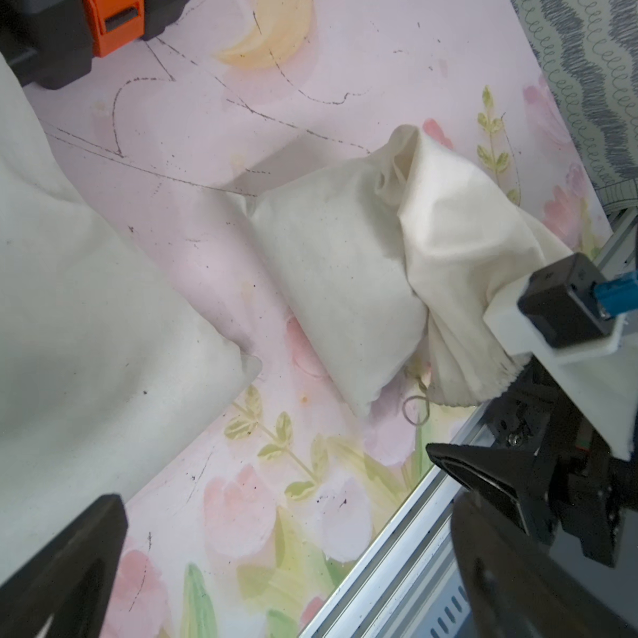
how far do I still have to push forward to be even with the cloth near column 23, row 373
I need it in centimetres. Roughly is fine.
5 centimetres
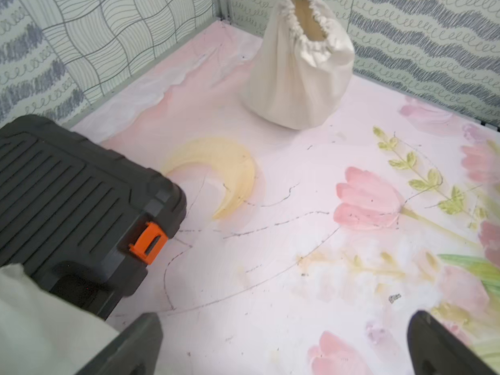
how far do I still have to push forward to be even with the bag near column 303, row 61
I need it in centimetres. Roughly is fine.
29 centimetres
